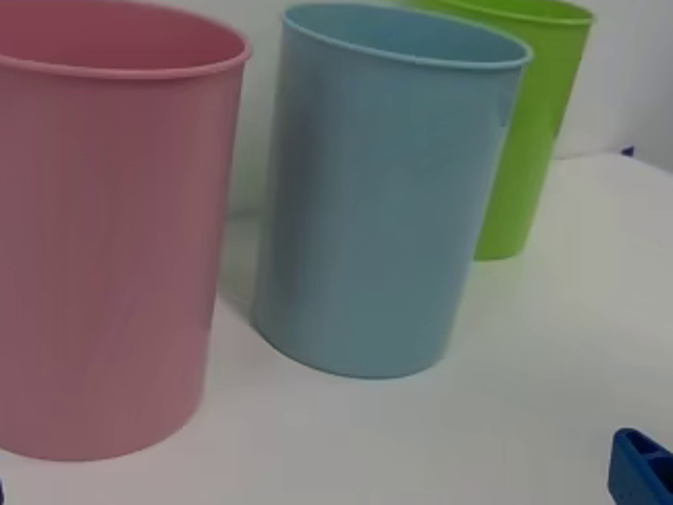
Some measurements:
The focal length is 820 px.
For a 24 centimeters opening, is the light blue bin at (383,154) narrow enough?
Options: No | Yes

Yes

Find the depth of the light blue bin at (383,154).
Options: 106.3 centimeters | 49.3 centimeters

49.3 centimeters

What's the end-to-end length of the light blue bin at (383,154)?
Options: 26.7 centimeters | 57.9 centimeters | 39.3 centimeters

26.7 centimeters

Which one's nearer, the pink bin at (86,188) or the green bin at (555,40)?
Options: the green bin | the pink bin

the pink bin

